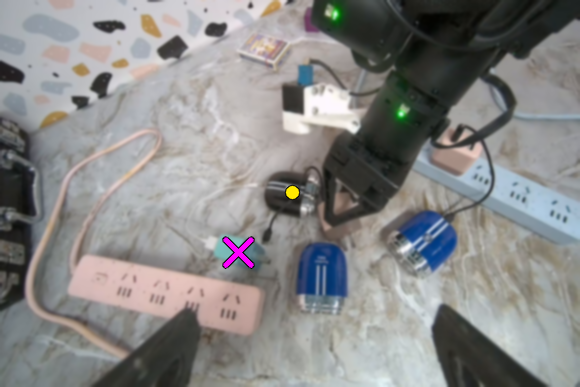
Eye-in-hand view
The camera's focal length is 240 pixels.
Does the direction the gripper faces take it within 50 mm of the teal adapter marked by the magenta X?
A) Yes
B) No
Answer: B
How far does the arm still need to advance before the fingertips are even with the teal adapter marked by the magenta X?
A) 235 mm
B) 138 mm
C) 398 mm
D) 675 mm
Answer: B
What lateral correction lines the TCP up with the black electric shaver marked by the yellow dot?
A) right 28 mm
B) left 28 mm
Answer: B
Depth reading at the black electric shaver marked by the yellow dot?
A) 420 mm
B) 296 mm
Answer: B
